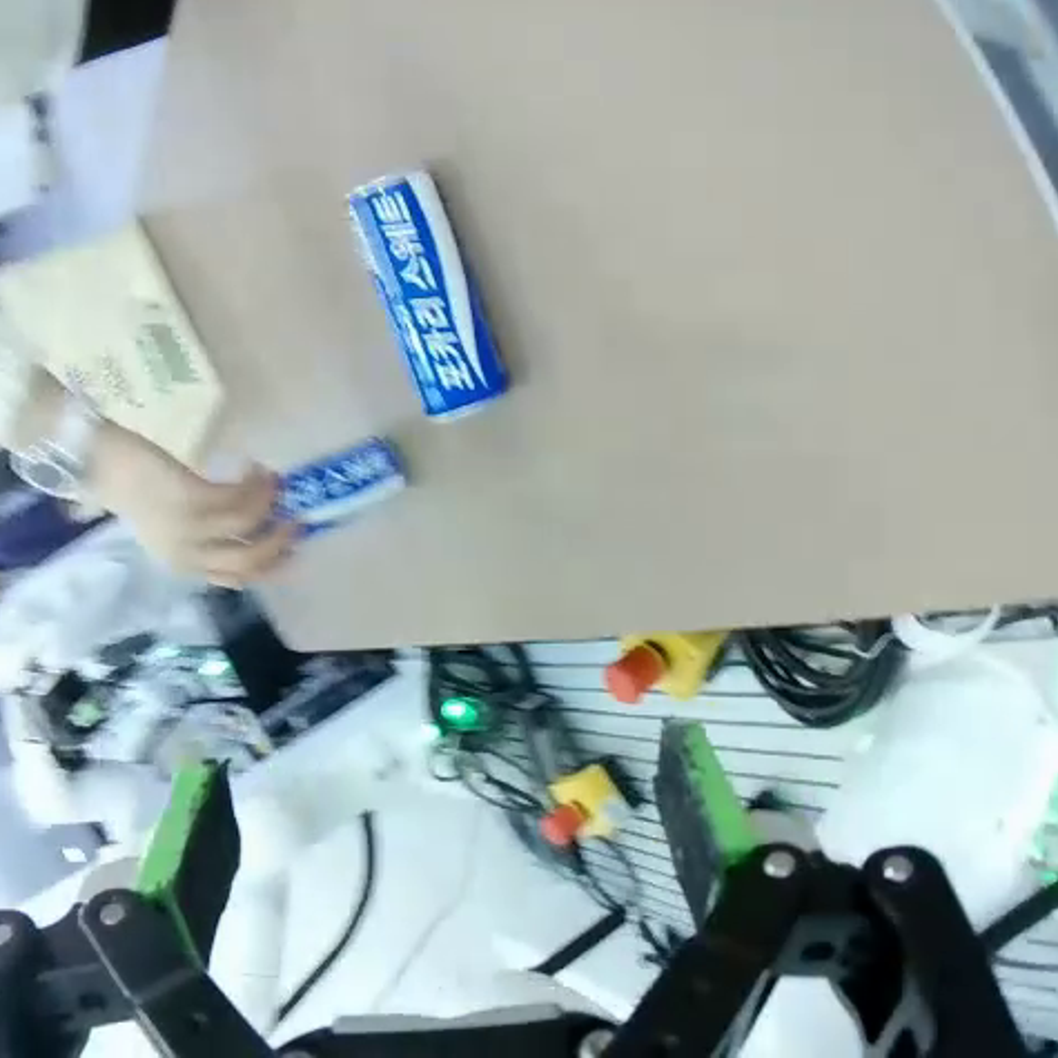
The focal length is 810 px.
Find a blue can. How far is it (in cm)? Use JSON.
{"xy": [399, 217], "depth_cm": 39.9}
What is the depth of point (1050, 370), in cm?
20.6
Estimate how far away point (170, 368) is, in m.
0.85
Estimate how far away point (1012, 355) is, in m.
0.22
